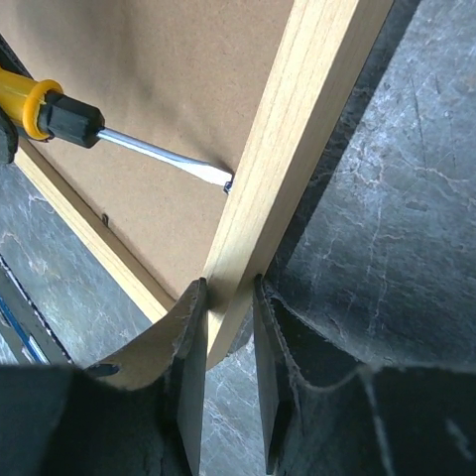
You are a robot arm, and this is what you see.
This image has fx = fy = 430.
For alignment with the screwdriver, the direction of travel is left.
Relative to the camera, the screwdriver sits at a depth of 13.4 cm.
